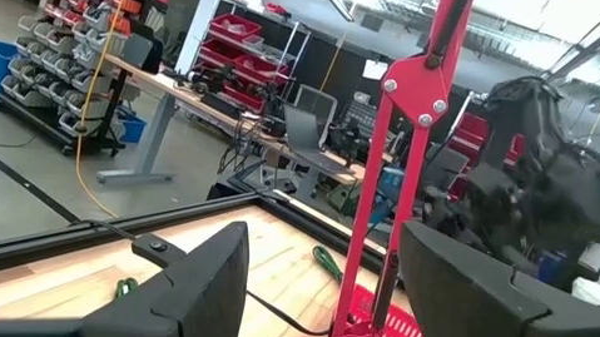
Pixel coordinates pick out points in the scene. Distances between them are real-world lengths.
- distance between the spot at pixel (50, 85) and the spot at pixel (497, 295): 3.52 m.
- depth reading for the spot at pixel (79, 14): 2.85 m.
- the spot at pixel (50, 85) depth: 2.97 m.
- proximity winner the spot at pixel (249, 327) vs the spot at pixel (516, 10): The spot at pixel (249, 327).
